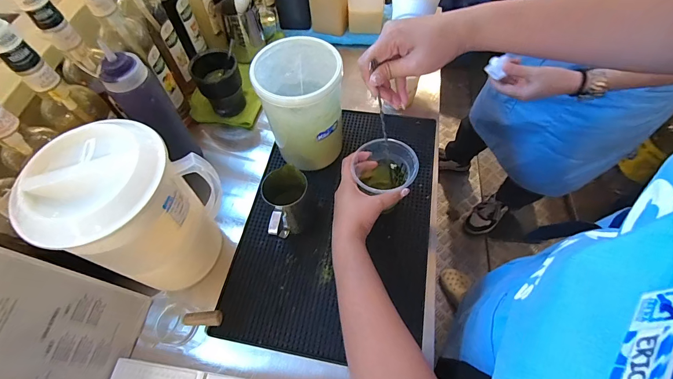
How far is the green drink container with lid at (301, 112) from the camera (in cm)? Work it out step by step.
Edge pixels: (300, 35), (300, 170)
Actual span ~ 22.1 cm
Span in the image = 170 - 35 = 135 px
Focal length ~ 340 px
Depth = focal length * actual span / span in the image = 340 * 22.1 / 135 = 55.7 cm
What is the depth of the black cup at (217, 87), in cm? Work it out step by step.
Edge pixels: (209, 50), (226, 117)
Actual span ~ 13.6 cm
Span in the image = sqrt((226 - 209)**2 + (117 - 50)**2) = 69 px
Depth = focal length * actual span / span in the image = 340 * 13.6 / 69 = 67.0 cm
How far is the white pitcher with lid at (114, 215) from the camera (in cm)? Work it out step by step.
Edge pixels: (17, 178), (221, 249)
Actual span ~ 28.5 cm
Span in the image = sqrt((221 - 17)**2 + (249 - 178)**2) = 216 px
Depth = focal length * actual span / span in the image = 340 * 28.5 / 216 = 44.9 cm
